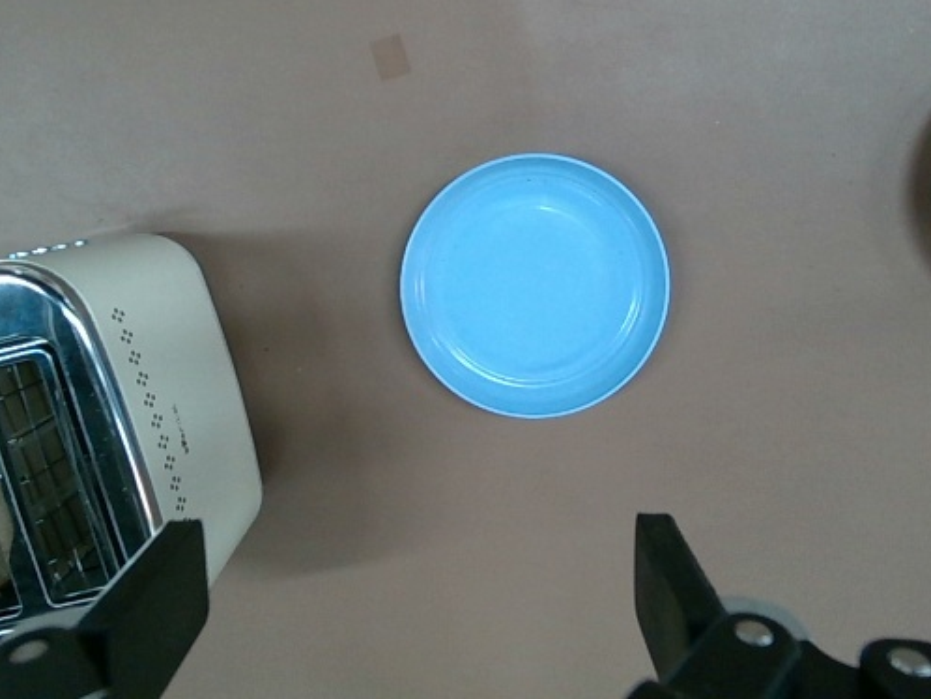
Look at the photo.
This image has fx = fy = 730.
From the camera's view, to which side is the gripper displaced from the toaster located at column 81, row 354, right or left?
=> right
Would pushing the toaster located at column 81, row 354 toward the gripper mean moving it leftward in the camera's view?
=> no
